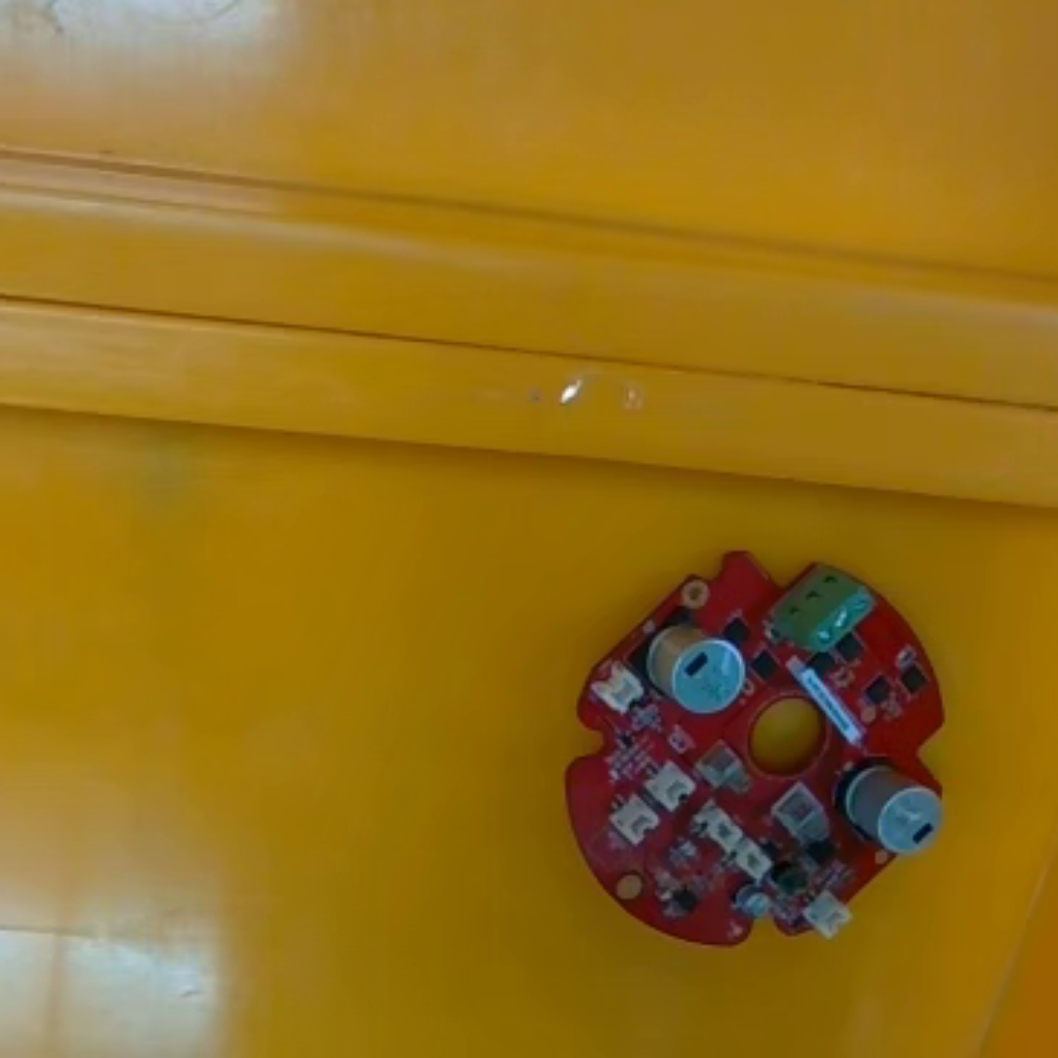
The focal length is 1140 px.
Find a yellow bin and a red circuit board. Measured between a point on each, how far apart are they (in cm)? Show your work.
Yellow bin: pixel (204, 386), depth ≈ 16.9 cm
Red circuit board: pixel (691, 871), depth ≈ 26.2 cm
Difference across the image ≈ 13.1 cm
Depth difference = 26.2 - 16.9 = 9.3 cm
Distance = √(difference across the image² + depth difference²) = √(13.1² + 9.3²) = 16.1 cm
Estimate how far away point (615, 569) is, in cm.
24.9
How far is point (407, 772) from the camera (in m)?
0.264
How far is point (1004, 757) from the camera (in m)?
0.273
